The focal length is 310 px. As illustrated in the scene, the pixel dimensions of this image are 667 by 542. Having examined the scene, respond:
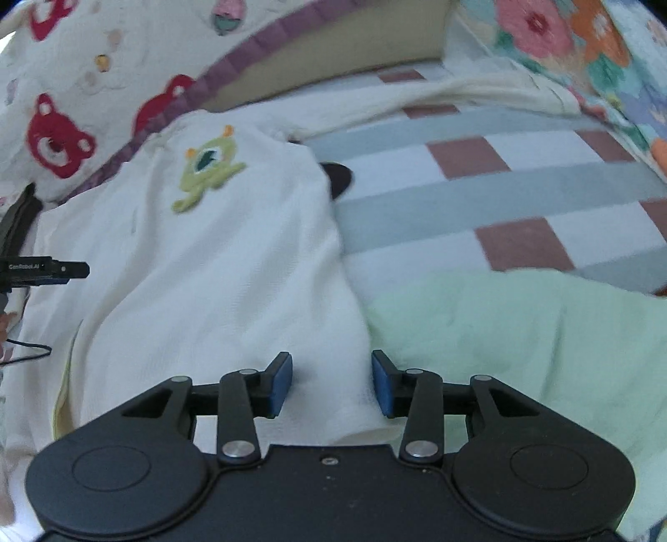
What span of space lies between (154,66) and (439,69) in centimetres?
52.4

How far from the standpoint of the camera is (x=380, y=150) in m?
0.297

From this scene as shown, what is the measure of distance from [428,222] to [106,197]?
1.818 ft

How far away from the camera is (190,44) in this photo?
1.281 ft

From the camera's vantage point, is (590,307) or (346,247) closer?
(590,307)

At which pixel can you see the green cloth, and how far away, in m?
(520, 333), 0.146 m

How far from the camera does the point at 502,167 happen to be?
240 mm

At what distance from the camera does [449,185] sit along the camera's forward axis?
243mm

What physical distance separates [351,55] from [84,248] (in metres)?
0.557

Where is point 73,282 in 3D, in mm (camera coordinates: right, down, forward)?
(-367, -9, 341)

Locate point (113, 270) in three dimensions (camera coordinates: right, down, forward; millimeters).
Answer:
(-259, -22, 312)

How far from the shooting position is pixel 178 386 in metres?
0.082

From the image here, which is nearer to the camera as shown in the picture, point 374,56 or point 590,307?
point 590,307

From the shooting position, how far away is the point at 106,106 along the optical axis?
1.486 ft

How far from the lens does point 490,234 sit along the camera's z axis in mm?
205

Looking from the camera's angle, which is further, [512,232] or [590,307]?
[512,232]

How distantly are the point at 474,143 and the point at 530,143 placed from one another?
66 mm

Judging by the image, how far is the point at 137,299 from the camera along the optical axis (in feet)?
0.822
